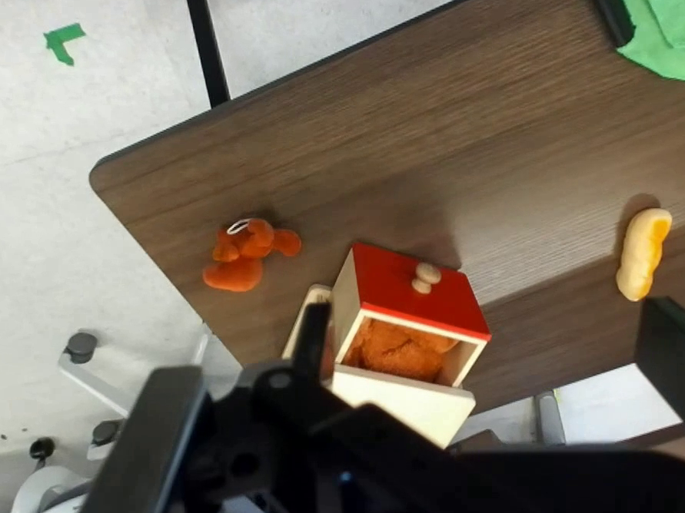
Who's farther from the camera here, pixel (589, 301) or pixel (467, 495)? Pixel (589, 301)
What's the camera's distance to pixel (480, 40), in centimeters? Approximately 41.0 cm
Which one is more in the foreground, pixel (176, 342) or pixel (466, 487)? Pixel (466, 487)
